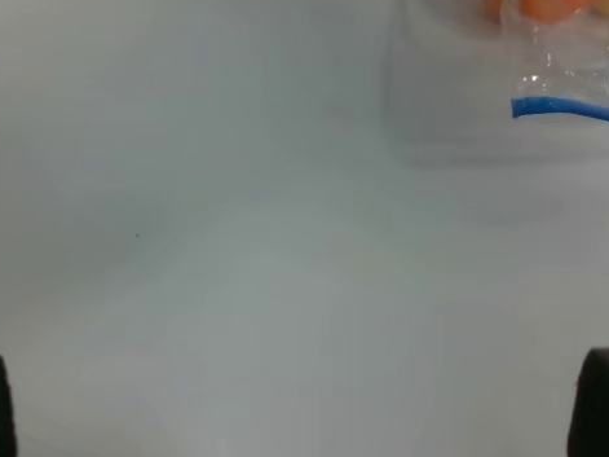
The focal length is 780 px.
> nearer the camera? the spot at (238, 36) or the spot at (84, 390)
The spot at (84, 390).
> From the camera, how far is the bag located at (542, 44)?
55.2 cm.
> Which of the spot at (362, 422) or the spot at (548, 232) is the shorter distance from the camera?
The spot at (362, 422).
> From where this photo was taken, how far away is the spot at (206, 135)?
50.1 cm.
